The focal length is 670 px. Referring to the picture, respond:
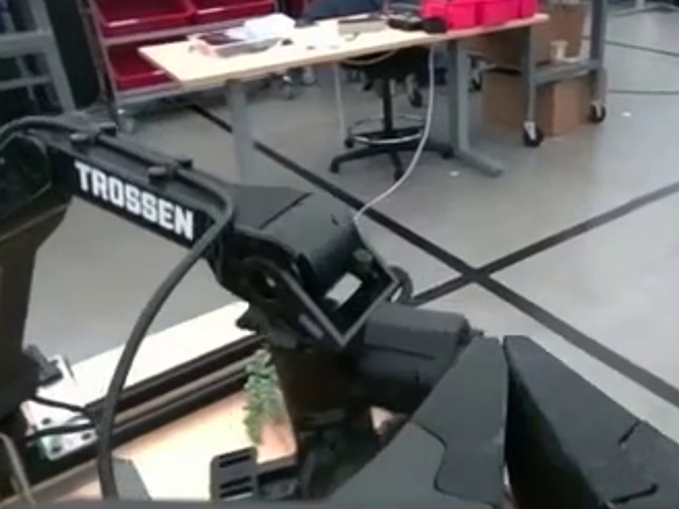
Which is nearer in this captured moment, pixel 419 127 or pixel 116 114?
pixel 419 127

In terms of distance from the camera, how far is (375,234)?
2923 millimetres

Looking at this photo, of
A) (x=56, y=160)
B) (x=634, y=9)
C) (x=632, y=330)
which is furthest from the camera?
(x=634, y=9)

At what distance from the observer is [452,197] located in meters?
3.168

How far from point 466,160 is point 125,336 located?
1.908 m

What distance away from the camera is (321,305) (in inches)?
15.20

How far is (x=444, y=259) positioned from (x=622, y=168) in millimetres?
1259

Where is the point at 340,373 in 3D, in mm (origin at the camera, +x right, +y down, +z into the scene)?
(2, 72, 409)

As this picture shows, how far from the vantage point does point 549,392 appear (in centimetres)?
8.0

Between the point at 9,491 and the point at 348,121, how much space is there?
131.28 inches

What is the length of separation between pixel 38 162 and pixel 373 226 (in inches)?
100.26

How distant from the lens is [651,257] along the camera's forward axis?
251.0 centimetres

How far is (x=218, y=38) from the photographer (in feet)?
9.360

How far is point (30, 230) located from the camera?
1.724ft

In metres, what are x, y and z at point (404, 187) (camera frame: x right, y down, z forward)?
(0.335, -0.335, 3.315)

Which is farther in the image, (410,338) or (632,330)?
(632,330)

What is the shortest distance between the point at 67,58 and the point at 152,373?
3789 mm

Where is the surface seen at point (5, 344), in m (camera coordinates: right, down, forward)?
(-0.289, 0.079, 0.630)

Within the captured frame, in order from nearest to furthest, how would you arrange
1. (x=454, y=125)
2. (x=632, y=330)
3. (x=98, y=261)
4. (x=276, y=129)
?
1. (x=632, y=330)
2. (x=98, y=261)
3. (x=454, y=125)
4. (x=276, y=129)

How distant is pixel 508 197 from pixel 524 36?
892 mm

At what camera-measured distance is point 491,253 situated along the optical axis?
2.671m

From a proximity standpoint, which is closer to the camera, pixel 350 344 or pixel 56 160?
pixel 350 344

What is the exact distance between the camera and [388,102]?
11.506ft
